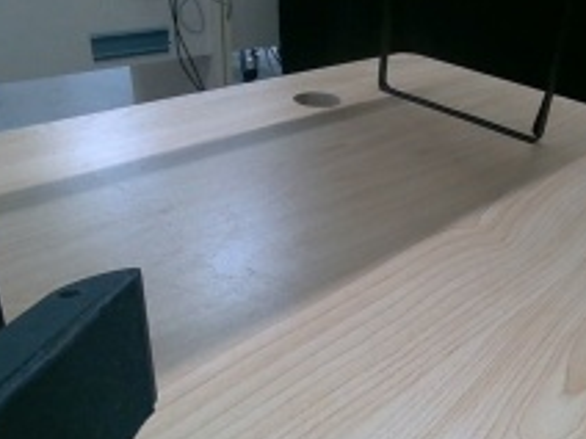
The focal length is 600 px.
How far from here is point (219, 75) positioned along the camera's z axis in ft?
6.266

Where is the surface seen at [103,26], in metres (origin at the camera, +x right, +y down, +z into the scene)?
(-0.484, -0.501, 1.669)

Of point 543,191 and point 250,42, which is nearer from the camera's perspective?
point 543,191

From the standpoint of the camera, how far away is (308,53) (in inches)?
68.89

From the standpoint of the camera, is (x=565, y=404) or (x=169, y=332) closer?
(x=565, y=404)

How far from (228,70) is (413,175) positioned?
4.785 feet

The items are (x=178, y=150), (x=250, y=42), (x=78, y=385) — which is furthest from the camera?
(x=250, y=42)

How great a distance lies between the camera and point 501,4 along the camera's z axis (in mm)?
1178

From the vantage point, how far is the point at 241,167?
0.544m

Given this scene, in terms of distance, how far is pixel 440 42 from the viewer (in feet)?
4.350

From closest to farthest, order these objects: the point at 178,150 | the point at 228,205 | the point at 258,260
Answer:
the point at 258,260
the point at 228,205
the point at 178,150

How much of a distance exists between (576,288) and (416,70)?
0.536m

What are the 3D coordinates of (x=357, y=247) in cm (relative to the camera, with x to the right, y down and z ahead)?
(4.7, 2.0, 42.8)

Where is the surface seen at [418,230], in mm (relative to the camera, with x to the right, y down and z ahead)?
(96, 8, 451)

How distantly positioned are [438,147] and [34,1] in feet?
4.237

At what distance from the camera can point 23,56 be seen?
5.228ft

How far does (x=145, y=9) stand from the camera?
1.712 m

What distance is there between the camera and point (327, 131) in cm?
62.9

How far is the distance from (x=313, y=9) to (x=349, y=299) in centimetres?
145.2

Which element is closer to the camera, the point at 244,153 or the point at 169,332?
the point at 169,332

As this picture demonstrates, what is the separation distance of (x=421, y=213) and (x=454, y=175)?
0.089 m

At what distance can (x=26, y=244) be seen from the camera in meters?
0.426

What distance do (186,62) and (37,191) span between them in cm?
145.8
